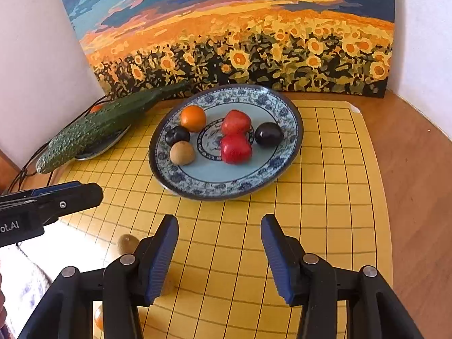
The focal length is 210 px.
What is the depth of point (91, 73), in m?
0.36
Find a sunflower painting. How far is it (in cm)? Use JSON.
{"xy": [277, 13], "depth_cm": 19.6}
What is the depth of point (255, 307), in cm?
13.2
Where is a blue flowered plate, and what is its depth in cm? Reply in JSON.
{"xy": [207, 178], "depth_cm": 21.0}
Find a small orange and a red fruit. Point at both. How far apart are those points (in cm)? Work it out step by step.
Small orange: pixel (192, 115), depth: about 23.8 cm
Red fruit: pixel (236, 149), depth: about 19.2 cm
Difference in the image plane: about 6.4 cm
Depth difference = 23.8 - 19.2 = 4.6 cm
Distance = sqrt(difference in the image plane^2 + depth difference^2) = sqrt(6.4^2 + 4.6^2) = 7.9 cm
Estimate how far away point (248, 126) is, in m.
0.21
